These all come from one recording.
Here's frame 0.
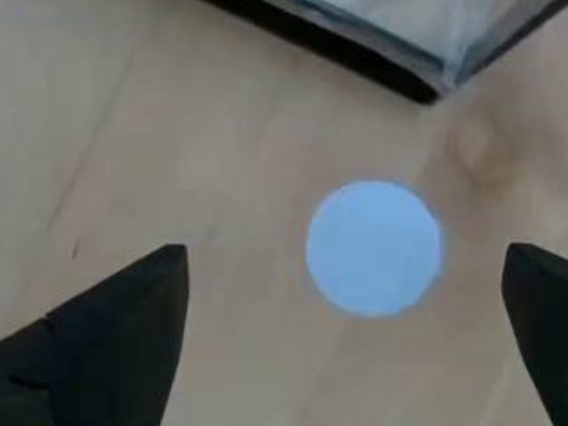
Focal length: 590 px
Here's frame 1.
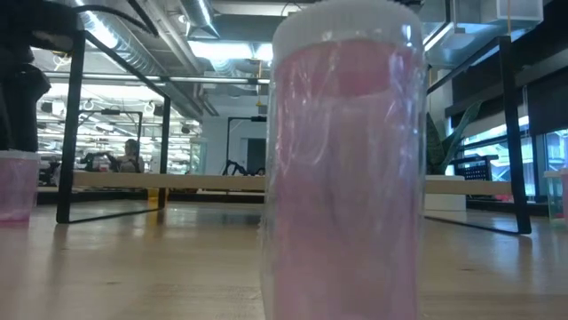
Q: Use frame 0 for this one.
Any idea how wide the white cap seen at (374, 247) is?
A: 3 cm.
